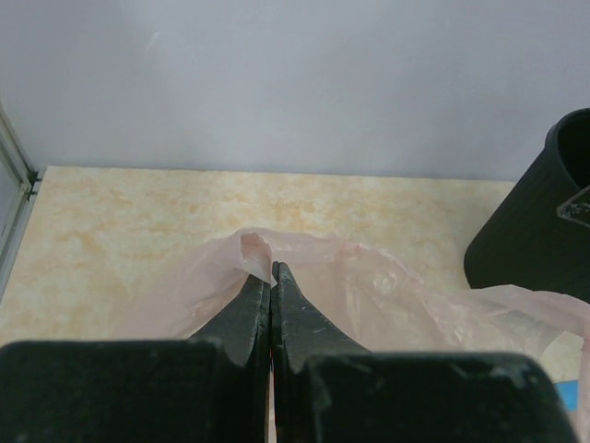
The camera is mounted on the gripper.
Q1. Is the spot at column 221, row 96 nearer to the camera than the spot at column 467, row 232, or the other way round?
A1. the spot at column 221, row 96

Q2. Guess how far the spot at column 198, row 61 is from the lens.
A2. roughly 22.3 inches

Q3. Work out how far the spot at column 313, row 339 is from the camera's viewpoint.
A3. roughly 3.2 inches

Q4. Need depth of the spot at column 495, row 233 from the camera.
A4. roughly 24.0 inches

Q5. Depth estimate for the spot at column 156, row 137, please.
A5. roughly 26.2 inches

Q6. From the camera, how far is the spot at column 7, row 195?
A6. roughly 25.7 inches

